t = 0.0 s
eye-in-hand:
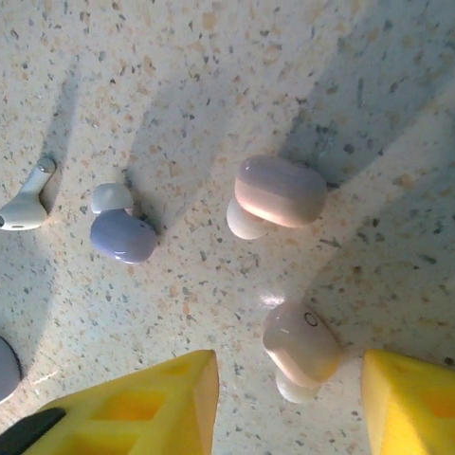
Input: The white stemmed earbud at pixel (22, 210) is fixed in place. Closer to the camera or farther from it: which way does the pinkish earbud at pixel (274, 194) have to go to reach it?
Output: farther
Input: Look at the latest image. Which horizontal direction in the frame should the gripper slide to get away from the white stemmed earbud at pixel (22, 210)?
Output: right
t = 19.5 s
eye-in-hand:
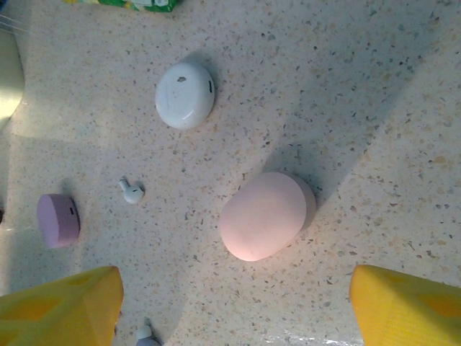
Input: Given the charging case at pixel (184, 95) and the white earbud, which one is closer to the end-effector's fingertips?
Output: charging case
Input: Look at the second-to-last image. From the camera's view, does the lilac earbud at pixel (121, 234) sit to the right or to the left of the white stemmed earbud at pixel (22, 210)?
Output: right
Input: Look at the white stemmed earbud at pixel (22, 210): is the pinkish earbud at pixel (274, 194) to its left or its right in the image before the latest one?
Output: right
